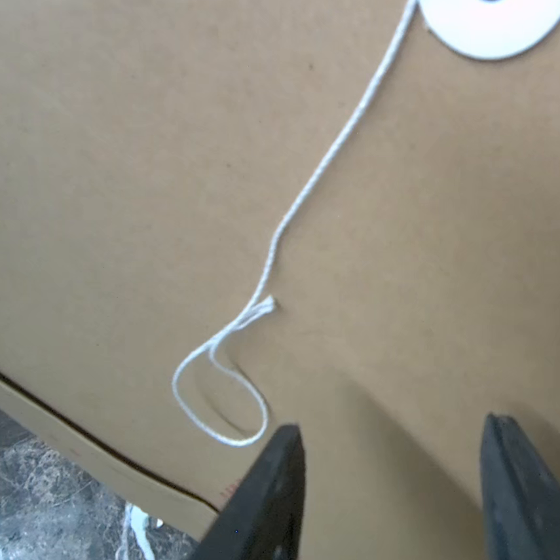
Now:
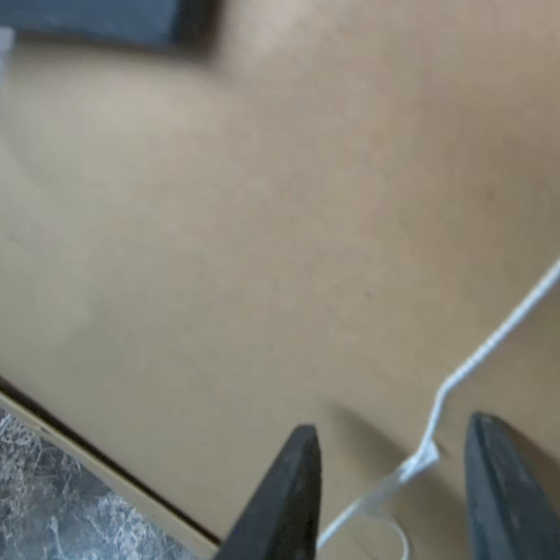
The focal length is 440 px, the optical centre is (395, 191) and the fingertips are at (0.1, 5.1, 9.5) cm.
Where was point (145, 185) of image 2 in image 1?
[26, 62]
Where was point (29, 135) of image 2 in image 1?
out of view
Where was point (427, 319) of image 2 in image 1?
[277, 186]
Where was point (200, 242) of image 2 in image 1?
[80, 117]
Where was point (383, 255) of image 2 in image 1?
[236, 125]
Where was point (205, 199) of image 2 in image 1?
[83, 73]
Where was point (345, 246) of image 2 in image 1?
[205, 117]
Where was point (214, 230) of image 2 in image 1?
[92, 104]
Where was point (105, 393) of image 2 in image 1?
out of view
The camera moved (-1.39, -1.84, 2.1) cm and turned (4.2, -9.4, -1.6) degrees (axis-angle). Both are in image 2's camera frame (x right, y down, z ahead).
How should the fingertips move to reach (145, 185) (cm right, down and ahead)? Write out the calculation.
Same point in image 1: (26, 62)
Lens distortion: small, but non-square pixels can throw off triangulation
Depth by eye ~ 9.1 cm
Right of the camera = (x - centre x) * depth / focal length = (145 - 395) * 9.1 / 440 = -5.2 cm
Down from the camera = (y - centre y) * depth / focal length = (185 - 191) * 9.1 / 440 = -0.1 cm
Offset = (right, down, depth) - fingertips = (-5.2, -0.1, 9.1) - (0.1, 5.1, 9.5) = (-5.3, -5.2, -0.4) cm
Between the fingers? no
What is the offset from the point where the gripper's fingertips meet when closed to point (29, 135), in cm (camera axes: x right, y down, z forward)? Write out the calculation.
Same point in image 1: out of view, so can't triangulate
Depth by eye ~ 9.9 cm
Right of the camera = (x - centre x) * depth / focal length = (29 - 395) * 9.9 / 440 = -8.2 cm
Down from the camera = (y - centre y) * depth / focal length = (135 - 191) * 9.9 / 440 = -1.3 cm
Offset = (right, down, depth) - fingertips = (-8.2, -1.3, 9.9) - (0.1, 5.1, 9.5) = (-8.3, -6.4, 0.4) cm
Between the fingers? no
